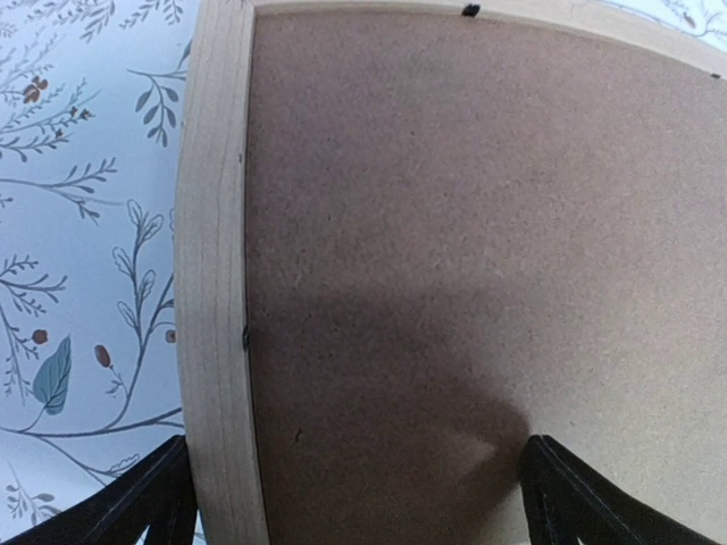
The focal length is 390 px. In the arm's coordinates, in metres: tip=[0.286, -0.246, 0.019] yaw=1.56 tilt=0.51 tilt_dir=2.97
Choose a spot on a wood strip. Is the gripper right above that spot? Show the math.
Wood strip: at (208, 235)
Spot straight below the gripper: (359, 454)
Gap right in the picture ≈ -0.042 m
Gap up in the picture ≈ 0.062 m
Picture right, in the arm's axes = (cos(yaw), sin(yaw)) = (cos(1.56), sin(1.56)) = (0.011, 1.000)
Picture up, in the arm's axes = (-sin(yaw), cos(yaw)) = (-1.000, 0.011)
Move = gap right * picture right + gap up * picture up = -0.042 * (0.011, 1.000) + 0.062 * (-1.000, 0.011) = (-0.062, -0.041) m
Goal = tip + move = (0.286, -0.246) + (-0.062, -0.041) = (0.224, -0.287) m
Length of the move = sqrt((-0.062)^2 + (-0.041)^2) = 0.074 m
Lined up (within 0.02 m)? 0.074 >= 0.02, so no
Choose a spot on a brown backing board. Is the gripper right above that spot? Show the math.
Brown backing board: at (489, 227)
Spot straight below the gripper: (359, 454)
Gap right in the picture ≈ 0.036 m
Gap up in the picture ≈ 0.063 m
Picture right, in the arm's axes = (cos(yaw), sin(yaw)) = (cos(1.56), sin(1.56)) = (0.011, 1.000)
Picture up, in the arm's axes = (-sin(yaw), cos(yaw)) = (-1.000, 0.011)
Move = gap right * picture right + gap up * picture up = 0.036 * (0.011, 1.000) + 0.063 * (-1.000, 0.011) = (-0.063, 0.037) m
Goal = tip + move = (0.286, -0.246) + (-0.063, 0.037) = (0.223, -0.209) m
Length of the move = sqrt((-0.063)^2 + 0.037^2) = 0.073 m
Lined up (within 0.02 m)? 0.073 >= 0.02, so no
